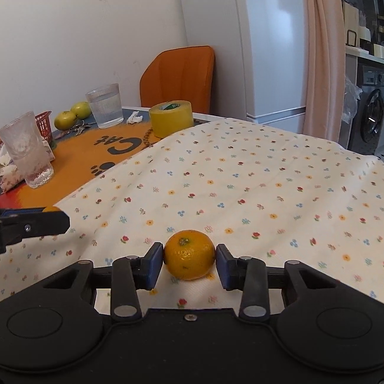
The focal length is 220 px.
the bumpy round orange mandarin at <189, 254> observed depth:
13.1 centimetres.
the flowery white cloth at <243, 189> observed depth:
24.6 centimetres.
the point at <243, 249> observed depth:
18.1 centimetres.
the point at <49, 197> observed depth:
29.6 centimetres.
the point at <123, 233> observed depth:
20.9 centimetres.
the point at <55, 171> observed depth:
36.3 centimetres.
